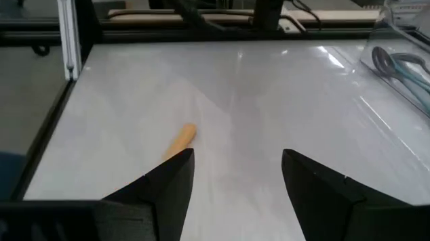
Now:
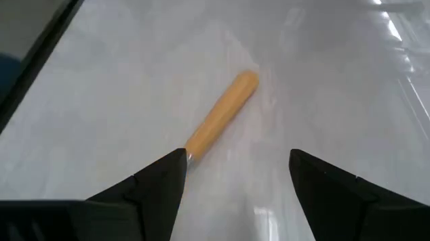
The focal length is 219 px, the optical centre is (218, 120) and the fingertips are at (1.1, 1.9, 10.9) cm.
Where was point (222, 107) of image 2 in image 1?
[174, 149]
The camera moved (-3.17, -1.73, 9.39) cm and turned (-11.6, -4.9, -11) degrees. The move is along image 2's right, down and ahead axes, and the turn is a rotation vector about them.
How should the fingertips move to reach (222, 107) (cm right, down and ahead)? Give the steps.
In image 1: (174, 149)
Lens distortion: small
Without the rotation = (174, 149) rotated by (11.6, 4.9, 11) degrees = (193, 98)
Disparity in x = 193 − 222 = -29 px
Pixels from centre = 193 − 218 = -25 px
Depth = (focal length × move right − pixels from centre × move ahead) / disparity = (219 × (-3.17) − (-25) × 9.39) / (-29) = (-694.23 − (-234.75)) / (-29) = -459.48 / (-29) = 15.8 cm
Right of the camera = (x − centre x) × depth / focal length = (222 − 218) × 15.8 / 219 = 0.3 cm
Down from the camera = (y − centre y) × depth / focal length = (107 − 120) × 15.8 / 219 = -0.9 cm
From the fingertips = (right, down, depth) − fingertips = (0.3, -0.9, 15.8) − (1.1, 1.9, 10.9) = (-0.8, -2.8, 4.9) cm
Between the fingers? no
